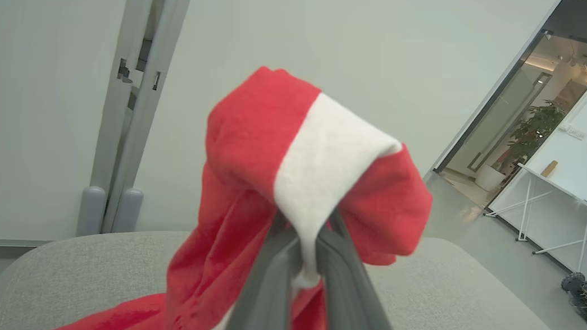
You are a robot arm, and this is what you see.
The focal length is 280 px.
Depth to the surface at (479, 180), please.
It's about 4107 millimetres away.
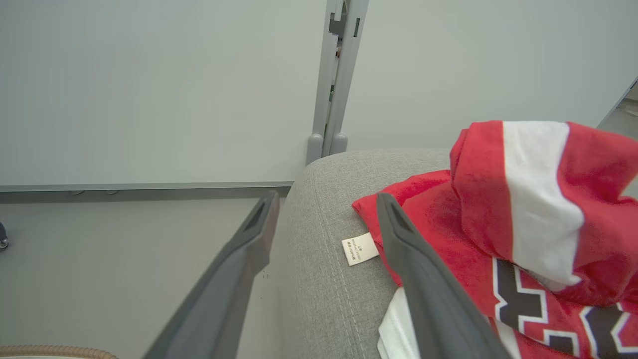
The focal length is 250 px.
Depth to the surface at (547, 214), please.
It's about 127 millimetres away.
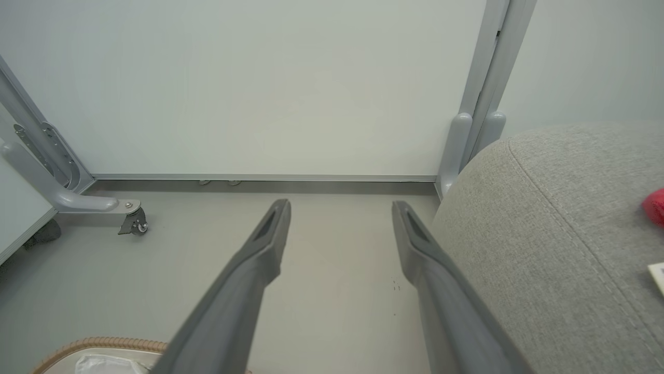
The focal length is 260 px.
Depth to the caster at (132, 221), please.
It's about 576 millimetres away.
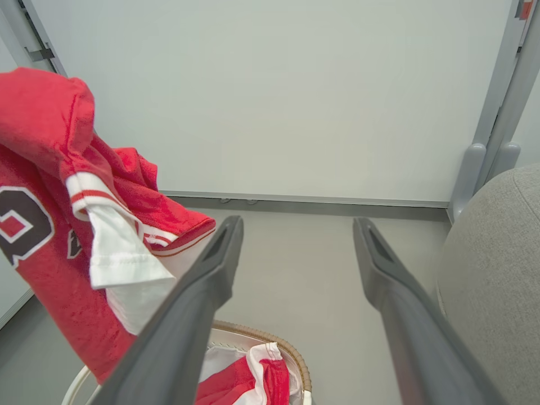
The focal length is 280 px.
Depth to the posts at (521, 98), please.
It's about 477 millimetres away.
